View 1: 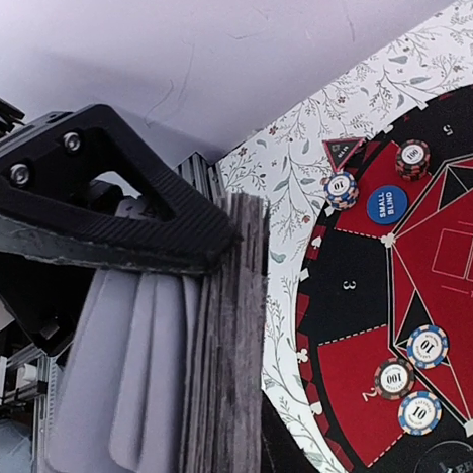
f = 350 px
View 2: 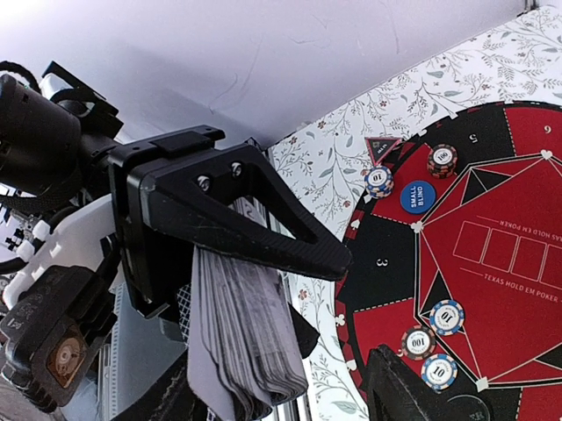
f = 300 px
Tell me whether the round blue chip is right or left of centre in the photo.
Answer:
Right.
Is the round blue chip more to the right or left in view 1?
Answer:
Right.
